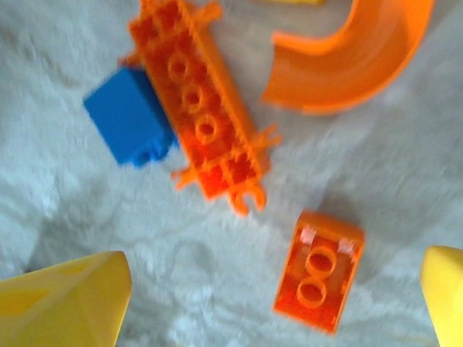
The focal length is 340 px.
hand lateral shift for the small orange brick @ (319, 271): 2cm right
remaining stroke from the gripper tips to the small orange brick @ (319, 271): 5cm
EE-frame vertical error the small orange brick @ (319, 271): 5cm down
